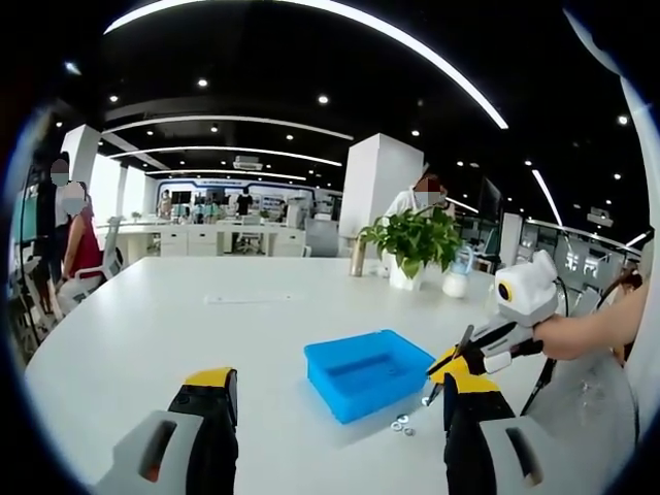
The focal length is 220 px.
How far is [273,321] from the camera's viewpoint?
1.532ft

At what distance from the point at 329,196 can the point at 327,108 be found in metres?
2.56

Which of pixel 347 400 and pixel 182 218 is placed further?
pixel 182 218

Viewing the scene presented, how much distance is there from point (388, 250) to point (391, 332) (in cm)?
44.5

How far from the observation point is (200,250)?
7.057ft

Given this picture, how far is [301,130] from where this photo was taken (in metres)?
3.30

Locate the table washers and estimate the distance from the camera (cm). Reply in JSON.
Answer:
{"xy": [402, 420], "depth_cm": 23.2}

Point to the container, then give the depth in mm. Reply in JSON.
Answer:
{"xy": [361, 372], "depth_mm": 325}

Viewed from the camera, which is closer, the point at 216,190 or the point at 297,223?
the point at 297,223

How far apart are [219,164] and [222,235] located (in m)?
3.35

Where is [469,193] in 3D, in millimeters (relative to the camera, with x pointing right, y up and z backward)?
(3018, 1772, -4370)

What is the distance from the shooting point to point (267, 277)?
768mm

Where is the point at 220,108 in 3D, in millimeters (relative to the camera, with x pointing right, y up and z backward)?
(-1846, 2371, -2206)

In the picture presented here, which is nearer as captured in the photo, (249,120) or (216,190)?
(249,120)

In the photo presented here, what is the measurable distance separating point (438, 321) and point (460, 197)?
503.8 centimetres

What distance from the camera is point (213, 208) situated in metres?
4.43

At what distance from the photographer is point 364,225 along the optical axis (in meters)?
3.10

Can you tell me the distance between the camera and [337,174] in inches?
191.94

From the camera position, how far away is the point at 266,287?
0.67 m
